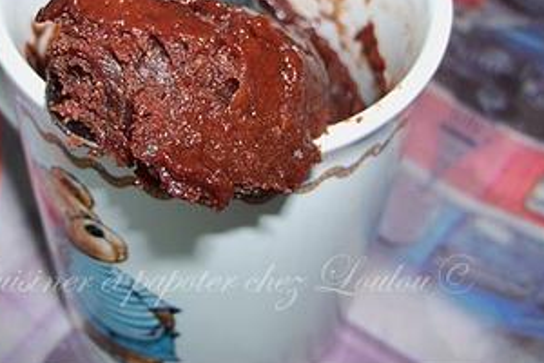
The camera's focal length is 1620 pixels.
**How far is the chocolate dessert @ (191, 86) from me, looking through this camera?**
10.1 inches

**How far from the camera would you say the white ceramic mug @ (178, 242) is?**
11.1 inches

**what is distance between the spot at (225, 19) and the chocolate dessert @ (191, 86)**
0.5 inches

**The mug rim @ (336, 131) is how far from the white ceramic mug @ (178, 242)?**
1.4 inches

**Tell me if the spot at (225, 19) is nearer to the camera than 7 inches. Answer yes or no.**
no

